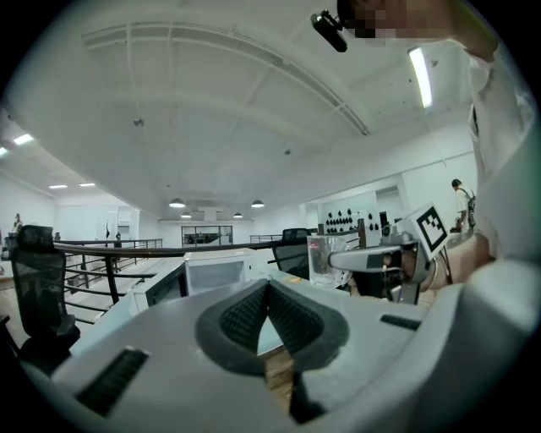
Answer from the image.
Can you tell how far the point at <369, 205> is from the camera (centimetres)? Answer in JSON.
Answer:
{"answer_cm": 415.7}
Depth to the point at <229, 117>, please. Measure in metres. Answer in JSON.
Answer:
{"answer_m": 2.288}
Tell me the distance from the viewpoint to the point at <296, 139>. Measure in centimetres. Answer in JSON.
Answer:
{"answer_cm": 316.1}
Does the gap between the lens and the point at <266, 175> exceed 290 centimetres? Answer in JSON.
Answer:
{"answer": true}
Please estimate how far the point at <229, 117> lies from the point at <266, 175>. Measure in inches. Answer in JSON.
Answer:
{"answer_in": 112.5}
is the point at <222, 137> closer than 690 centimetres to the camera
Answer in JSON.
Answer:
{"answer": true}
